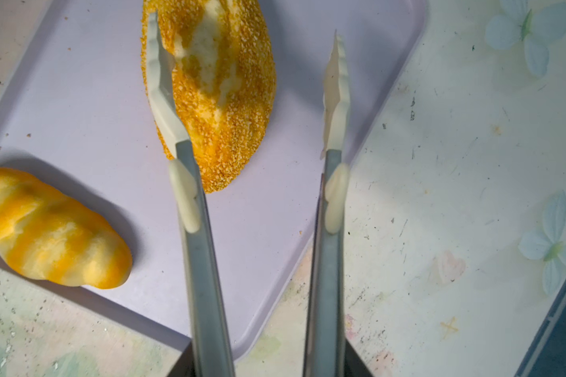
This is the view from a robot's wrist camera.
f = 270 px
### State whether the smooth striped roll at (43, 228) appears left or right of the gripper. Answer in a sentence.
The lateral correction needed for the smooth striped roll at (43, 228) is to the left.

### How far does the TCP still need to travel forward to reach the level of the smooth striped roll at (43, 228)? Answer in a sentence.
The approach depth from the fingertips to the smooth striped roll at (43, 228) is about 102 millimetres.

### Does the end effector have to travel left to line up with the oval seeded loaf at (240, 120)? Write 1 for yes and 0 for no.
1

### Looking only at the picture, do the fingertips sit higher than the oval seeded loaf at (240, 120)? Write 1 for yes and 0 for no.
0.

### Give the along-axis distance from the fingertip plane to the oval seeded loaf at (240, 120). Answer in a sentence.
Depth-wise, along the approach, the oval seeded loaf at (240, 120) lies in front of the fingers by 143 millimetres.

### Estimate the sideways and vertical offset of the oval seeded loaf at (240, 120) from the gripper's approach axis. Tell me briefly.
Move the gripper 15 millimetres left and 44 millimetres up.

